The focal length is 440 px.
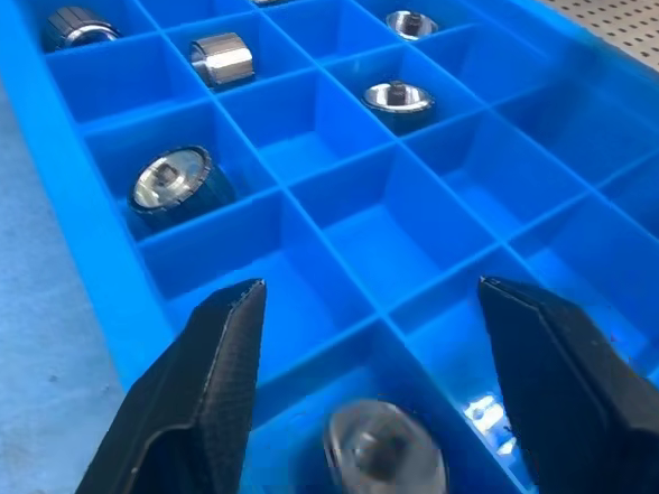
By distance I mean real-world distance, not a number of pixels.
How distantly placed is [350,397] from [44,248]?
138 millimetres

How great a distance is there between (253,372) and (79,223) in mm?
71

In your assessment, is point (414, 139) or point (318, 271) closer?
point (318, 271)

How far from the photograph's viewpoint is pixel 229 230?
15.6 cm

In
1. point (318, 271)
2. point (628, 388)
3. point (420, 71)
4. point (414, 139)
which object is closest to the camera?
point (628, 388)

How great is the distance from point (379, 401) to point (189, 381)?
0.072 m

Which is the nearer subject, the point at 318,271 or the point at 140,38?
the point at 318,271

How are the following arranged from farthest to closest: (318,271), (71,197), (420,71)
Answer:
(420,71)
(318,271)
(71,197)

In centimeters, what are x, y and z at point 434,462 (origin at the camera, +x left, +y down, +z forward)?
(-2.7, 5.6, 11.2)

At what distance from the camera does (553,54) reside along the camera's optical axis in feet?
0.697

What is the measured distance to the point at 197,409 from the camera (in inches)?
2.39

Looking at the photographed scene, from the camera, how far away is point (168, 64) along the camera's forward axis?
210mm

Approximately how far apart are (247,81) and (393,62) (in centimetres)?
7.4

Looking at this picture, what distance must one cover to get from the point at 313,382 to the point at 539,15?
20.4 centimetres

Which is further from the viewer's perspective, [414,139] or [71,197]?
[414,139]

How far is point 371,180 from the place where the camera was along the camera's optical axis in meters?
0.185

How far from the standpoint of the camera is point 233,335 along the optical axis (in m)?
0.077

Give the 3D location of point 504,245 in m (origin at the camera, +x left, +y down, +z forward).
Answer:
(-0.060, 0.000, 0.150)

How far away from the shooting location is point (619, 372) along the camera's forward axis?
6.4cm

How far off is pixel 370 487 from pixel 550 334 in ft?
0.211

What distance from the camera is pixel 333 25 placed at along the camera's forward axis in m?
0.251

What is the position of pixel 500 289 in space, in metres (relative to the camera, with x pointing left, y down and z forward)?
(-0.037, 0.009, 0.094)

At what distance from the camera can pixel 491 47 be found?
0.777 ft
